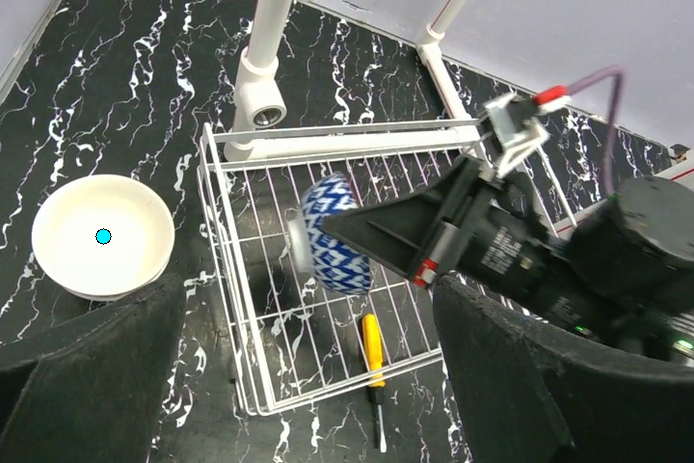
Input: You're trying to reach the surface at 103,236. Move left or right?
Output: Left.
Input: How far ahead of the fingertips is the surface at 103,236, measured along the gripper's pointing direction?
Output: Approx. 18.1 centimetres.
